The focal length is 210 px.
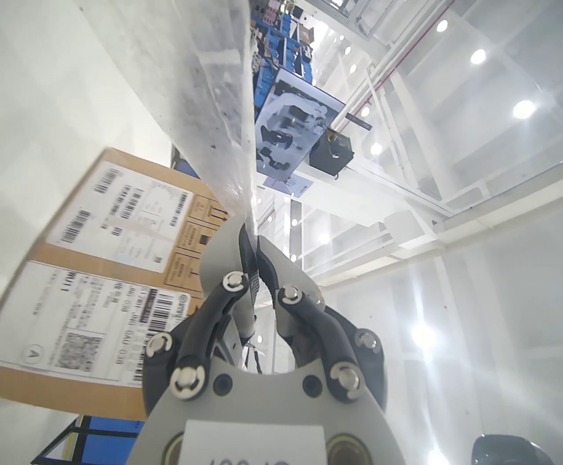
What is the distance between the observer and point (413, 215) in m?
4.043

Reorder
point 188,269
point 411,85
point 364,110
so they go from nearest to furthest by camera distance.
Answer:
1. point 188,269
2. point 411,85
3. point 364,110

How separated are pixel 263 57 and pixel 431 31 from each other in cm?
354.0

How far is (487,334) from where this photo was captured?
2.933 meters

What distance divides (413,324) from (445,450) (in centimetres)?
202.3

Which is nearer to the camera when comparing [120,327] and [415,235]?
[120,327]

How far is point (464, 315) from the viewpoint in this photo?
337.4 cm

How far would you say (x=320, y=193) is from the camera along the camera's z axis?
4.052 metres

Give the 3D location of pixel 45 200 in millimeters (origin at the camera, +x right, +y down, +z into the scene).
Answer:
(-162, -26, 142)

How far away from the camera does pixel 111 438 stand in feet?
3.048

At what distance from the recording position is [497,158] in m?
3.110

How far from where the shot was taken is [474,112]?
10.766ft

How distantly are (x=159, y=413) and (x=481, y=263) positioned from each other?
499.0cm

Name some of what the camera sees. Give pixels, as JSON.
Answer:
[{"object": "tape strip", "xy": [221, 57]}]

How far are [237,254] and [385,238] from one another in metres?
5.373

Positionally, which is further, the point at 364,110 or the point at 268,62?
the point at 364,110

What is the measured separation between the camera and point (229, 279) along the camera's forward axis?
3.55 inches

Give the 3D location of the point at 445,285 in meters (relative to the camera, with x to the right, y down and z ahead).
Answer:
(3.353, 0.920, 3.840)
